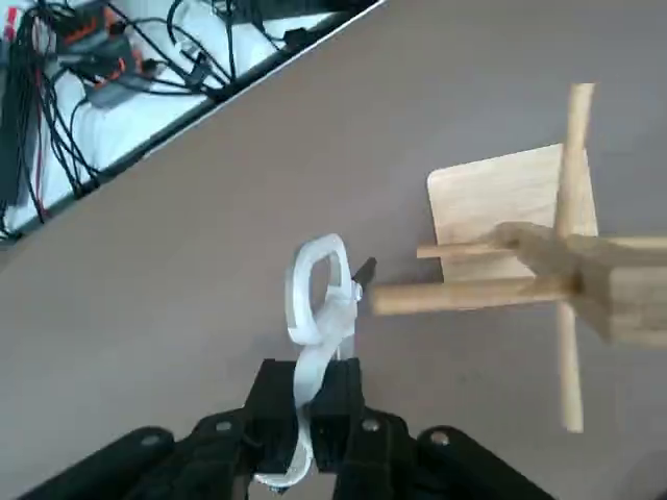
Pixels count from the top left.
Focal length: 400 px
What's the camera depth reading for pixel [402, 203]?
A. 86.6 cm B. 25.6 cm C. 13.9 cm D. 47.0 cm
Answer: D. 47.0 cm
Distance from pixel [15, 363] to pixel [402, 203]?
A. 71.1 cm B. 44.5 cm
Answer: A. 71.1 cm
How far apart are pixel [337, 103] and pixel [252, 259] in real space, point to point?
A. 41.7 cm B. 77.5 cm C. 22.5 cm D. 12.1 cm
Answer: C. 22.5 cm
Work out how far pixel [601, 39] is from the camera's viewpoint.
A. 64.1 cm B. 24.5 cm C. 39.6 cm
Answer: C. 39.6 cm
Identify the one closer to the camera: pixel [186, 218] or pixel [15, 363].
A. pixel [186, 218] B. pixel [15, 363]
Answer: A. pixel [186, 218]
From the camera, how far is pixel [499, 453]?
A. 22.8 cm B. 46.8 cm C. 11.1 cm
Answer: B. 46.8 cm
Does the gap between the lens and pixel [337, 103] exceed 110 cm?
A. No B. Yes
Answer: A. No
depth of pixel [252, 259]
A. 53.5 cm B. 85.2 cm C. 33.6 cm D. 21.1 cm
Answer: A. 53.5 cm
